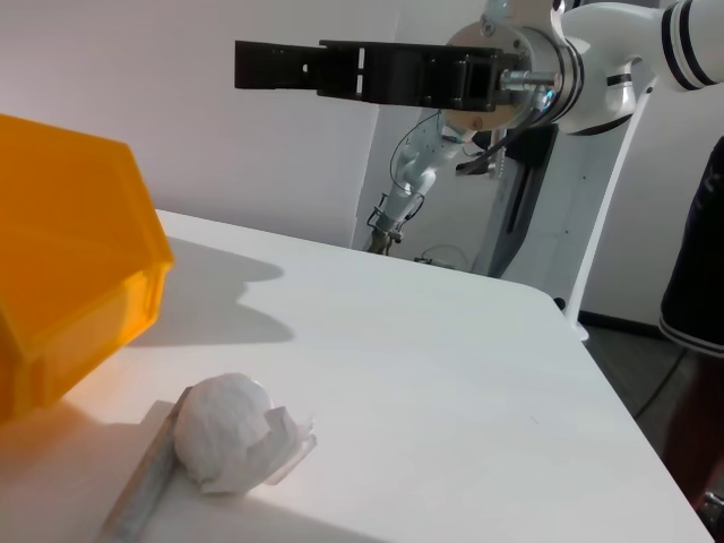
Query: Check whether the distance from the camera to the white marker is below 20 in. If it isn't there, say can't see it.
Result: can't see it
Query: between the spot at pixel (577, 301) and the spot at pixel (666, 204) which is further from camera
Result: the spot at pixel (666, 204)
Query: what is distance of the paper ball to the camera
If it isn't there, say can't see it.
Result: 11.6 in
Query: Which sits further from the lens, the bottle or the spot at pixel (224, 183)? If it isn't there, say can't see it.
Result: can't see it
